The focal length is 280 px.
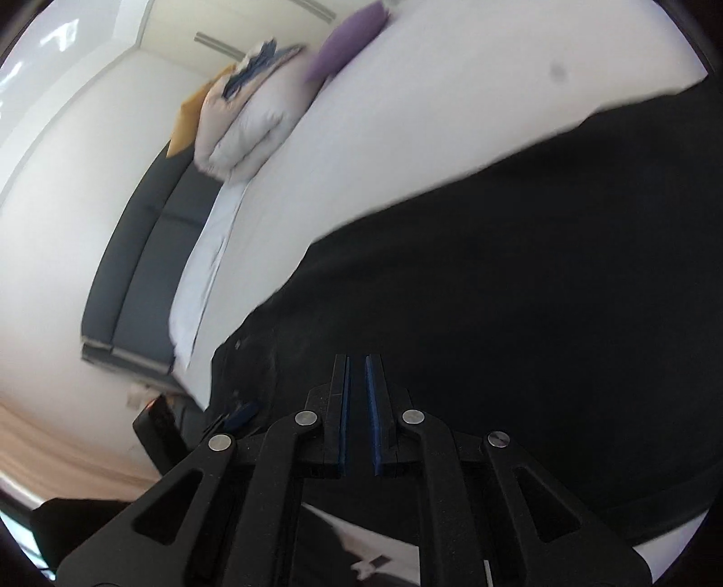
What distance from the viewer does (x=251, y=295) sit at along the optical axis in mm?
538

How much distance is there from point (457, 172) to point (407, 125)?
15.4cm

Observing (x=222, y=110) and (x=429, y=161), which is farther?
(x=222, y=110)

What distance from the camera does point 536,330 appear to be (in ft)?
0.399

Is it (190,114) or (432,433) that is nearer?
(432,433)

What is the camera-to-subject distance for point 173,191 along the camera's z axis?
160.4 centimetres

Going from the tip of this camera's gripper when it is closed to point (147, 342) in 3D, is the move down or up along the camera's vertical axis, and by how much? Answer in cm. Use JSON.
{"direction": "down", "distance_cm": 24.8}

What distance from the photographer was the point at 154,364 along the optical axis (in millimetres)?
1306

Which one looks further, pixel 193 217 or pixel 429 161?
pixel 193 217

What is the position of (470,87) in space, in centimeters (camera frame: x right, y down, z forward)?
(13.3, -24.5, 23.2)

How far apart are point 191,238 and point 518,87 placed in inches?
78.32

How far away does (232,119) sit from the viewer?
0.903 m

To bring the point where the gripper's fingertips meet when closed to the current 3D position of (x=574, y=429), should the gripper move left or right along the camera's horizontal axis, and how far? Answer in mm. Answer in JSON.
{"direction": "right", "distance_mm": 102}

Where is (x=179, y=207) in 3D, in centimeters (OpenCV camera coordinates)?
(-129.3, -65.4, 162.7)

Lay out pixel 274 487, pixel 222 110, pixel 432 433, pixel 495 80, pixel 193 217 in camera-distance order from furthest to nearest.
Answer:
pixel 193 217
pixel 222 110
pixel 495 80
pixel 432 433
pixel 274 487

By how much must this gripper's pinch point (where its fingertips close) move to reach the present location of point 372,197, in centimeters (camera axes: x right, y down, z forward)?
(1.7, -15.3, 17.7)

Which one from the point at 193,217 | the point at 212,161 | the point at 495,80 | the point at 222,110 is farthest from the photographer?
the point at 193,217

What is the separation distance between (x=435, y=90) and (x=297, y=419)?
1.324 ft

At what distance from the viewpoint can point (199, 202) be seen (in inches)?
67.59

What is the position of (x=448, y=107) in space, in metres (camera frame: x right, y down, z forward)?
(0.107, -0.221, 0.252)

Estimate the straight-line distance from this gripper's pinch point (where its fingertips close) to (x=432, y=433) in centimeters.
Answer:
6.4

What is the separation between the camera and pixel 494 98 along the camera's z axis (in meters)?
0.196

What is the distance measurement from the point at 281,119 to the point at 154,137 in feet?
5.969

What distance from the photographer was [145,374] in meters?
1.252

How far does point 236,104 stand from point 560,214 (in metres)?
1.231

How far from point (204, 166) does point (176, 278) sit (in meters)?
0.754

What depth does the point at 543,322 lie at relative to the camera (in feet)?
0.393
